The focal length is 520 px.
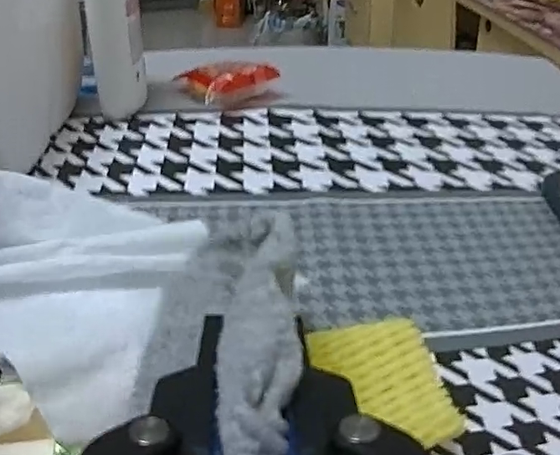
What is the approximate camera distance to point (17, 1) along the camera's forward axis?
27.2 centimetres

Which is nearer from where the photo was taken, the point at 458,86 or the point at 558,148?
the point at 558,148

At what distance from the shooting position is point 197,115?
1.275 feet

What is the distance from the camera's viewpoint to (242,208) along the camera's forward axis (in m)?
0.289

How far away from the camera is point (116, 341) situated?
0.139m

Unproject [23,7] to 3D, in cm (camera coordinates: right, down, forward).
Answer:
(-16.6, -14.2, 28.1)

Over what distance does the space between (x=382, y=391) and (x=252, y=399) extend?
0.307ft

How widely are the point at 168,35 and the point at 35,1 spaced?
3060mm

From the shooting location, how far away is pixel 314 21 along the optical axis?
2.398 m

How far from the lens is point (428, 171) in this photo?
0.324m

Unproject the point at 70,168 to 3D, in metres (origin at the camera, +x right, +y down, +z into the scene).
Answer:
(-0.140, -0.039, 0.324)

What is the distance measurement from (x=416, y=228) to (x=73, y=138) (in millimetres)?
253

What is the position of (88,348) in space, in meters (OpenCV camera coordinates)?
(-0.054, 0.035, 0.137)

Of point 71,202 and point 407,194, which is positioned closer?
point 71,202

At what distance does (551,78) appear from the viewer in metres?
0.492

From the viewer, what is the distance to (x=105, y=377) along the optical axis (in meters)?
0.132

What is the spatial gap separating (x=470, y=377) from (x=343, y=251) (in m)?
0.094

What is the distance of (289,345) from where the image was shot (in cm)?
10.5

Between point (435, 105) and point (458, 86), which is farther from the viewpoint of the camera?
point (458, 86)

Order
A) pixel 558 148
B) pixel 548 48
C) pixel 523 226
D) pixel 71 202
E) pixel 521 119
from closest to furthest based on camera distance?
1. pixel 71 202
2. pixel 523 226
3. pixel 558 148
4. pixel 521 119
5. pixel 548 48

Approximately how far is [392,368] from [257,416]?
0.104 m

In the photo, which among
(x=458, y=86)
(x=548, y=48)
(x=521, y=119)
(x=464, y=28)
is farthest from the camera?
(x=464, y=28)

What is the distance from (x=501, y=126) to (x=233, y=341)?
1.159ft
